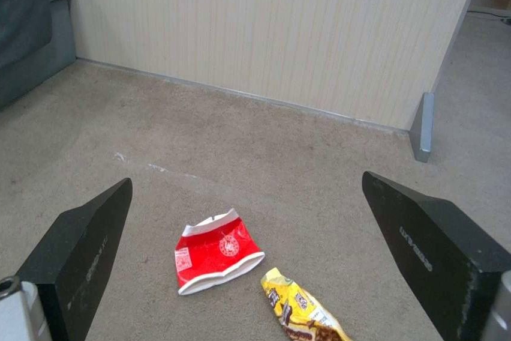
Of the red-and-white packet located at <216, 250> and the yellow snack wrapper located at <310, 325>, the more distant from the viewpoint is the red-and-white packet.
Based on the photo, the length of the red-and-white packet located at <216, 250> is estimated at 15.2cm.
